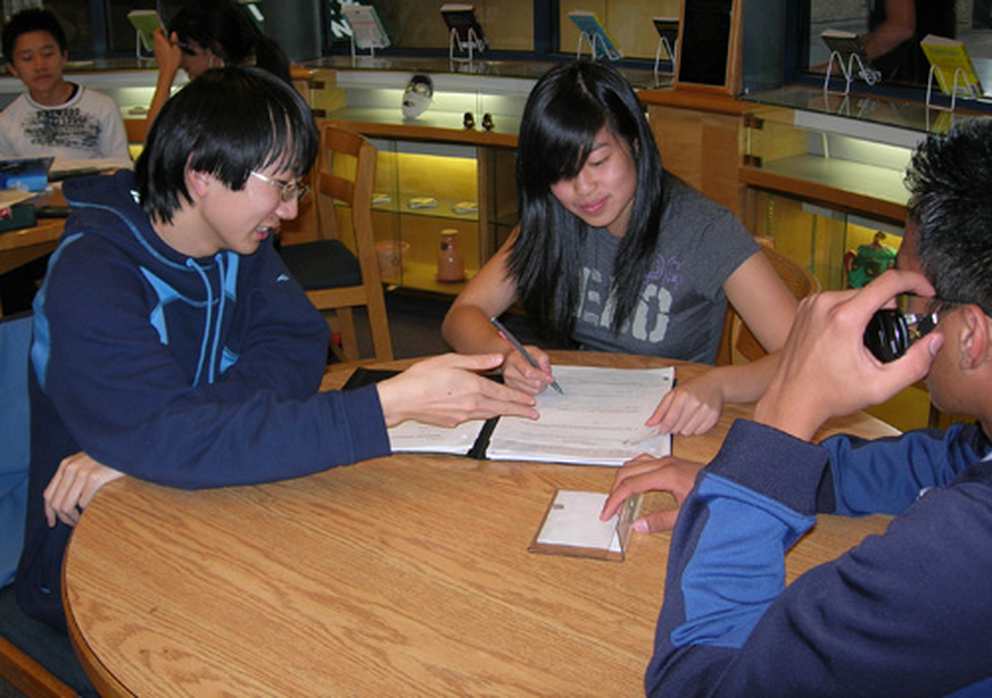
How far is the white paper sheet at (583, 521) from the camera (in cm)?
132.6
